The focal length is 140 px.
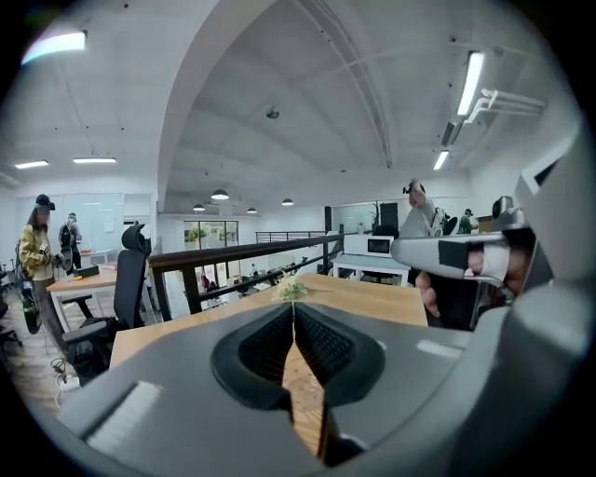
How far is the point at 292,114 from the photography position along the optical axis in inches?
100.75

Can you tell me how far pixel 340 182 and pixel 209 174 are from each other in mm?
5548

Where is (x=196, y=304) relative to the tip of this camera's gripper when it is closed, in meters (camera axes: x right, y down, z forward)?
(-0.528, 0.298, 0.489)

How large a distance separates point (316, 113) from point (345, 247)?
9.847 ft

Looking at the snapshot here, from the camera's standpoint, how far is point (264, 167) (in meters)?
5.154

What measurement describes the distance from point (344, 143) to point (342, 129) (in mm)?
674

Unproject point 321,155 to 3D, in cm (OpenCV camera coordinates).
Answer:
(89.5, -285.6, 446.0)

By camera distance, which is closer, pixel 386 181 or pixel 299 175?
pixel 386 181

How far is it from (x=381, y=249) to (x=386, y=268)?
1.355 ft

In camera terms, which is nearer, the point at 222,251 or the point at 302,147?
the point at 222,251

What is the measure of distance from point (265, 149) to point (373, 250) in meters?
4.236

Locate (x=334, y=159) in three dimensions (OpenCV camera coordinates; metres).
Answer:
(1.439, -2.871, 4.747)

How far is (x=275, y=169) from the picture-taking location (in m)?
5.370

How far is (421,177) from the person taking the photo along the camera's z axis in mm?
3999

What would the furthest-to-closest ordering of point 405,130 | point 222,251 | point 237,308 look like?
point 405,130
point 222,251
point 237,308

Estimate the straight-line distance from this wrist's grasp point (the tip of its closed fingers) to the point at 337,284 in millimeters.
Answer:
853

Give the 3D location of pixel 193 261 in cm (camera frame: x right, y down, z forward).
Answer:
(-50.4, 12.1, 59.4)

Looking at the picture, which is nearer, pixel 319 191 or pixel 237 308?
pixel 237 308

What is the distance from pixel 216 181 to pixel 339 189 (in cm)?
547.1

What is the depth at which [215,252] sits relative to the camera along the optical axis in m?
0.693

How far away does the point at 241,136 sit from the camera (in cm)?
319.8

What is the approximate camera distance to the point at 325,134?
3.337 m

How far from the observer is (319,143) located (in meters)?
3.745

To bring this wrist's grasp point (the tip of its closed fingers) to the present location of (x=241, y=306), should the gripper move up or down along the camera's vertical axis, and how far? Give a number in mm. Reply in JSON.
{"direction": "down", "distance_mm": 290}

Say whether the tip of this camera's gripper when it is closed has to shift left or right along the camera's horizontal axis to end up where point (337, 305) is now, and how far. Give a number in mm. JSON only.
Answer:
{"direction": "right", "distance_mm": 190}

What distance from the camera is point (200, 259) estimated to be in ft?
2.054

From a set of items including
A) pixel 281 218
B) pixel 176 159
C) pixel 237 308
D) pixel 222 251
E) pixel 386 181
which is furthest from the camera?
pixel 281 218
